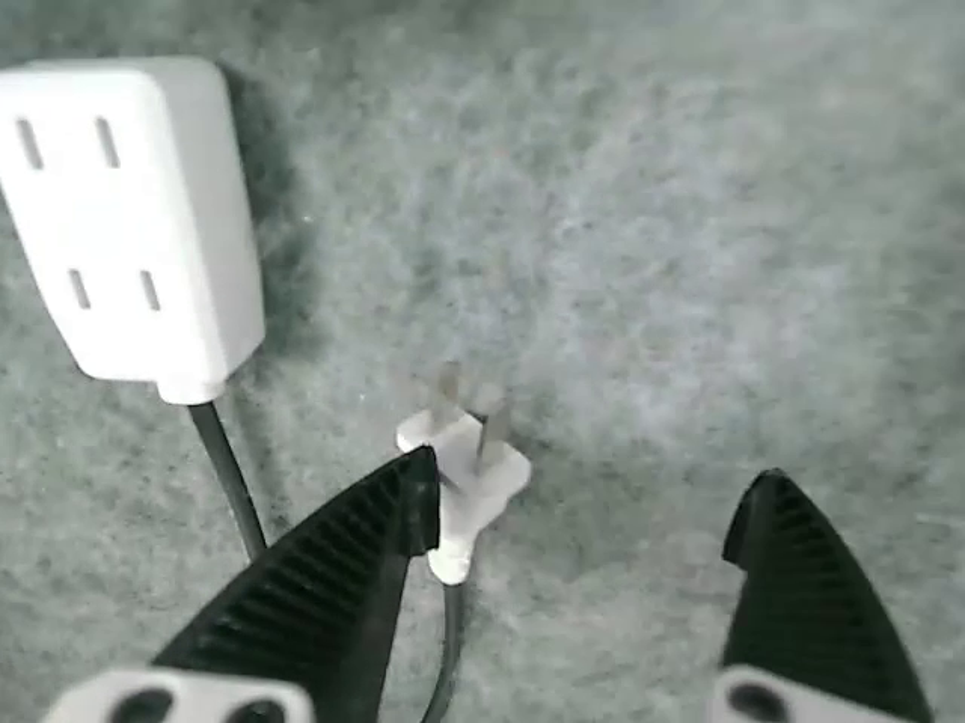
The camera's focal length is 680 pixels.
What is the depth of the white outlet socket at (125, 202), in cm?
11.2
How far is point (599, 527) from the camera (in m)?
0.154
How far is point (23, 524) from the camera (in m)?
0.170
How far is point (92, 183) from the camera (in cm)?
10.3
